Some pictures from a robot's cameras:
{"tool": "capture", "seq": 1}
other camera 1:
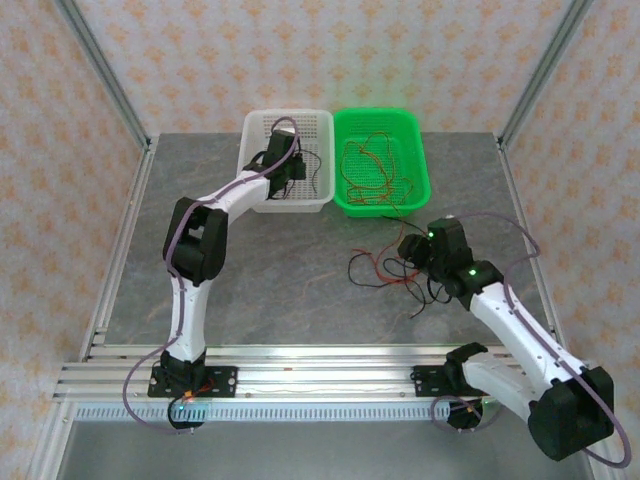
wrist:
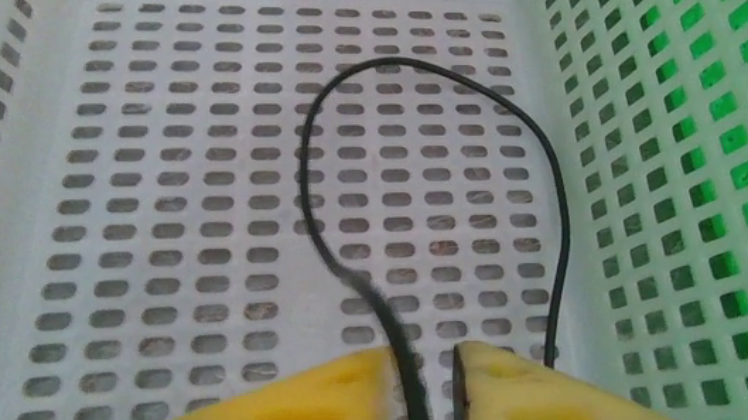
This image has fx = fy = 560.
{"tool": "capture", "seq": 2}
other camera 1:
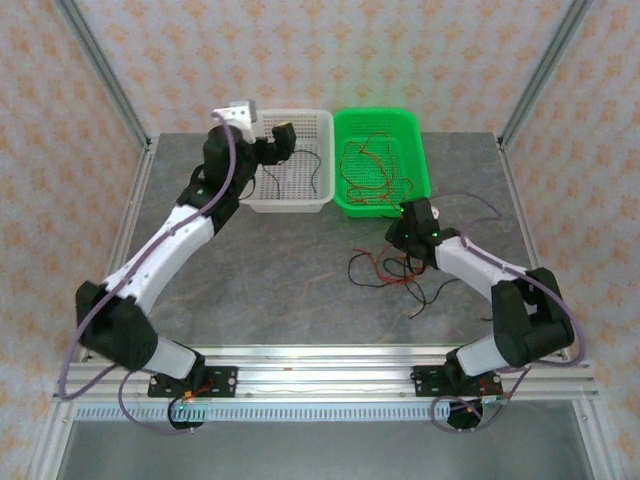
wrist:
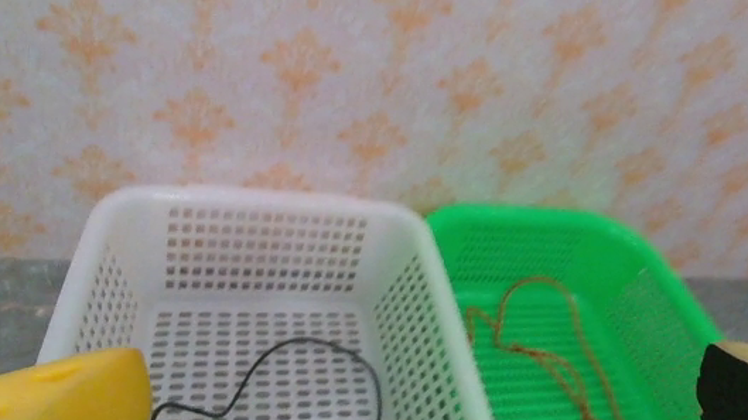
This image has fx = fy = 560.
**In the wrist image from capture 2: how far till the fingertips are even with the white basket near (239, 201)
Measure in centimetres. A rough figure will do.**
Roughly 33 cm

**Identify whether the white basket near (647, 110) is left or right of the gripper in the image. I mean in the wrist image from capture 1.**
Right

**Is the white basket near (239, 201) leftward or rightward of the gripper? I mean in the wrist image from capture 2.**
Left

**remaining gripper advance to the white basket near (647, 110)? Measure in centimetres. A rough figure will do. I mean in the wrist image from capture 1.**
Roughly 10 cm

